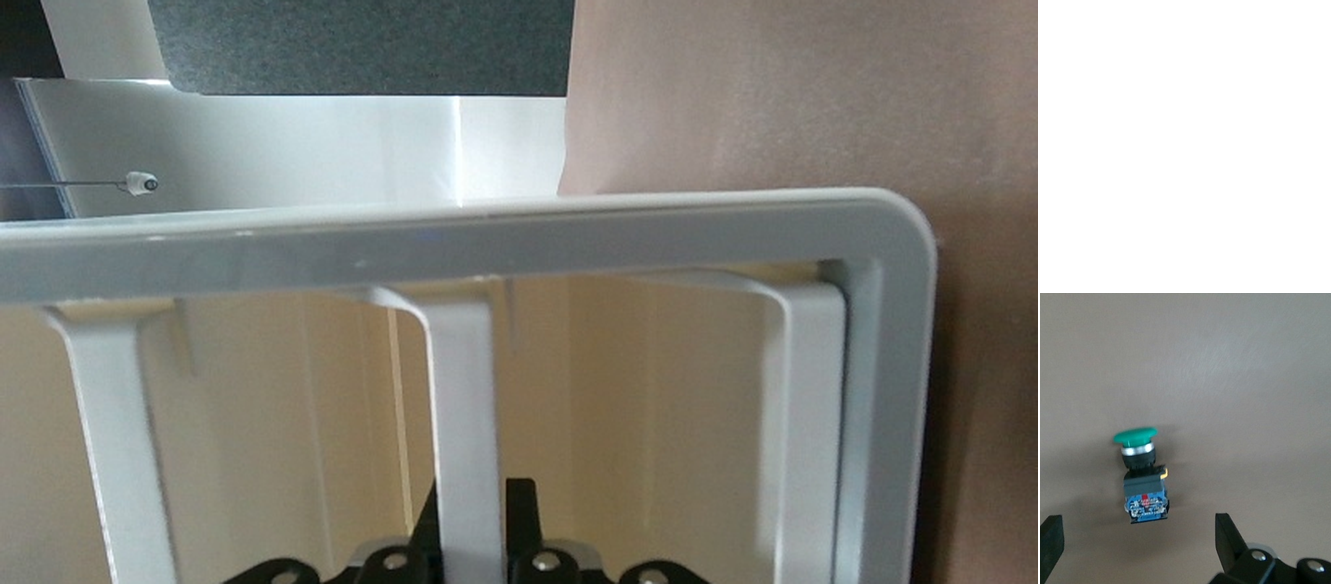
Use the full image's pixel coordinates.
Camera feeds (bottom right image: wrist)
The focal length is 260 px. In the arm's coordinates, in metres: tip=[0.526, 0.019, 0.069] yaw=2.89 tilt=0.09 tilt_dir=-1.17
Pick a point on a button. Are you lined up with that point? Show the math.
Button: pixel (1142, 474)
Spot straight below the gripper: (1146, 493)
Offset right in the picture ≈ -0.004 m
Offset up in the picture ≈ 0.015 m
Picture right, in the arm's axes = (cos(yaw), sin(yaw)) = (cos(2.89), sin(2.89)) = (-0.969, 0.249)
Picture up, in the arm's axes = (-sin(yaw), cos(yaw)) = (-0.249, -0.969)
Move = offset right · picture right + offset up · picture up = -0.004 · (-0.969, 0.249) + 0.015 · (-0.249, -0.969) = (0.000, -0.016) m
Goal = tip + move = (0.526, 0.019) + (0.000, -0.016) = (0.526, 0.003) m
Length of the move = √(0.000² + (-0.016)²) = 0.016 m
Lined up (within 0.02 m)? 0.016 < 0.02, so yes
